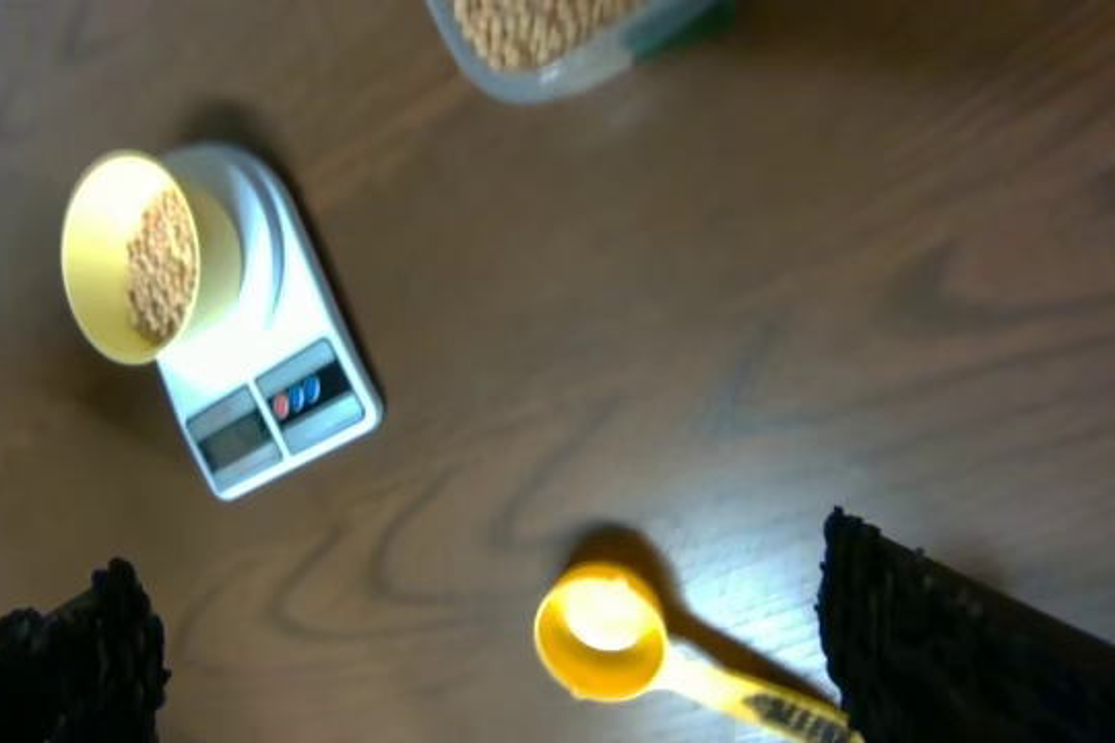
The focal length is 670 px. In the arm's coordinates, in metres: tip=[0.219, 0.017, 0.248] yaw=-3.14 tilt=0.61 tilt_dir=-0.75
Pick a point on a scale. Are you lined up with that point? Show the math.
Scale: at (267, 380)
Spot straight below the gripper: (710, 428)
Error right in the picture ≈ -0.266 m
Error up in the picture ≈ 0.016 m
Picture right, in the arm's axes = (cos(yaw), sin(yaw)) = (cos(-3.14), sin(-3.14)) = (-1.000, -0.002)
Picture up, in the arm's axes = (-sin(yaw), cos(yaw)) = (0.002, -1.000)
Move = error right * picture right + error up * picture up = -0.266 * (-1.000, -0.002) + 0.016 * (0.002, -1.000) = (0.266, -0.015) m
New position = tip + move = (0.219, 0.017) + (0.266, -0.015) = (0.485, 0.002) m
Length of the move = sqrt(0.266^2 + (-0.015)^2) = 0.266 m
Lined up (within 0.02 m)? 0.266 >= 0.02, so no
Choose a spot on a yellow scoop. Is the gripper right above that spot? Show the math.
Yellow scoop: at (610, 657)
Spot straight below the gripper: (710, 428)
Error right in the picture ≈ -0.045 m
Error up in the picture ≈ -0.121 m
Picture right, in the arm's axes = (cos(yaw), sin(yaw)) = (cos(-3.14), sin(-3.14)) = (-1.000, -0.002)
Picture up, in the arm's axes = (-sin(yaw), cos(yaw)) = (0.002, -1.000)
Move = error right * picture right + error up * picture up = -0.045 * (-1.000, -0.002) + (-0.121) * (0.002, -1.000) = (0.045, 0.121) m
New position = tip + move = (0.219, 0.017) + (0.045, 0.121) = (0.264, 0.138) m
Length of the move = sqrt(0.045^2 + 0.121^2) = 0.129 m
Lined up (within 0.02 m)? 0.129 >= 0.02, so no
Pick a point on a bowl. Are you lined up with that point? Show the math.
Bowl: at (120, 184)
Spot straight below the gripper: (710, 428)
Error right in the picture ≈ -0.329 m
Error up in the picture ≈ 0.136 m
Picture right, in the arm's axes = (cos(yaw), sin(yaw)) = (cos(-3.14), sin(-3.14)) = (-1.000, -0.002)
Picture up, in the arm's axes = (-sin(yaw), cos(yaw)) = (0.002, -1.000)
Move = error right * picture right + error up * picture up = -0.329 * (-1.000, -0.002) + 0.136 * (0.002, -1.000) = (0.329, -0.135) m
New position = tip + move = (0.219, 0.017) + (0.329, -0.135) = (0.548, -0.118) m
Length of the move = sqrt(0.329^2 + (-0.135)^2) = 0.356 m
Lined up (within 0.02 m)? 0.356 >= 0.02, so no
